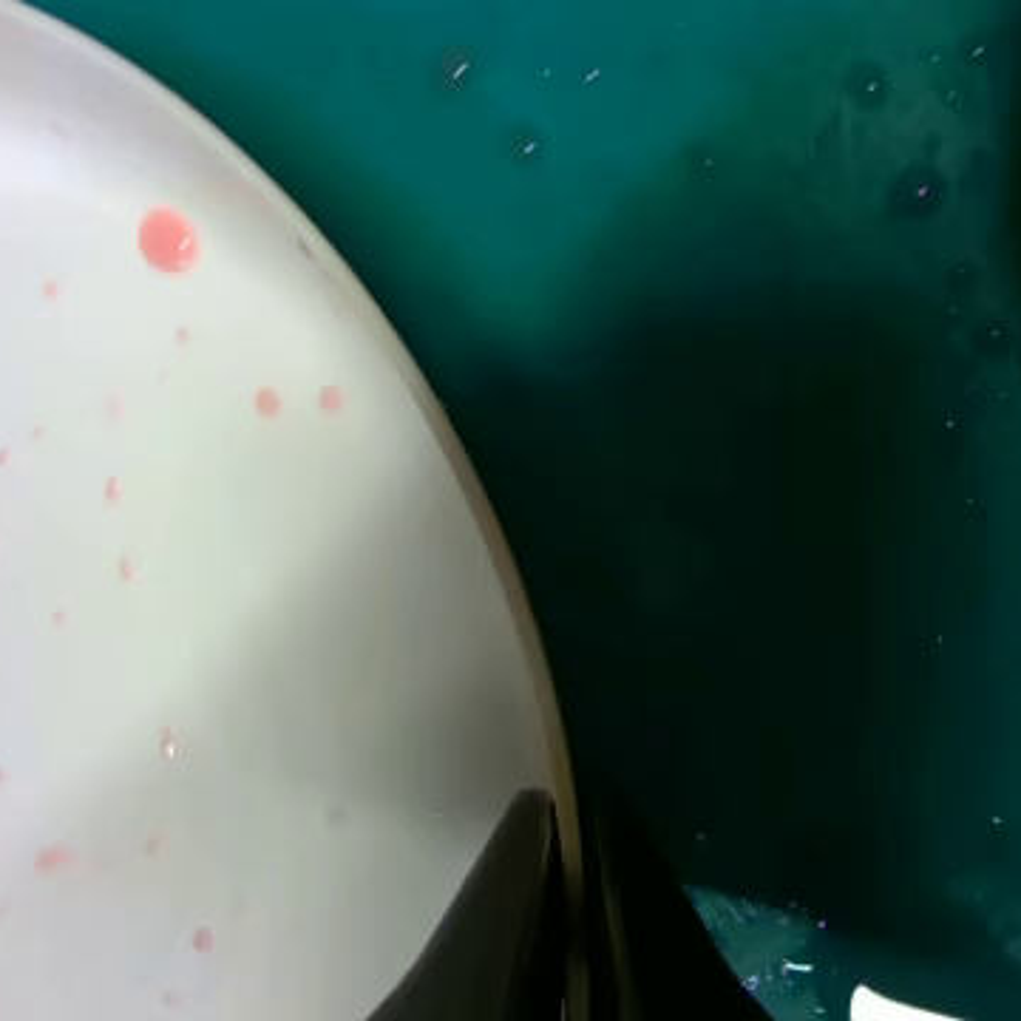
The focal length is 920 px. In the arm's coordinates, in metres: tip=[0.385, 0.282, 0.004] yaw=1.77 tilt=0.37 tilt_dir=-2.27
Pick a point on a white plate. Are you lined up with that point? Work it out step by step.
White plate: at (154, 650)
Going straight down, the gripper lands at: (578, 825)
Error right in the picture ≈ -0.051 m
Error up in the picture ≈ 0.016 m
Picture right, in the arm's axes = (cos(yaw), sin(yaw)) = (cos(1.77), sin(1.77)) = (-0.198, 0.980)
Picture up, in the arm's axes = (-sin(yaw), cos(yaw)) = (-0.980, -0.198)
Move = error right × picture right + error up × picture up = -0.051 × (-0.198, 0.980) + 0.016 × (-0.980, -0.198) = (-0.006, -0.053) m
Goal = tip + move = (0.385, 0.282) + (-0.006, -0.053) = (0.379, 0.229) m
Length of the move = √((-0.006)² + (-0.053)²) = 0.053 m
Lined up (within 0.02 m)? 0.053 ≥ 0.02, so no
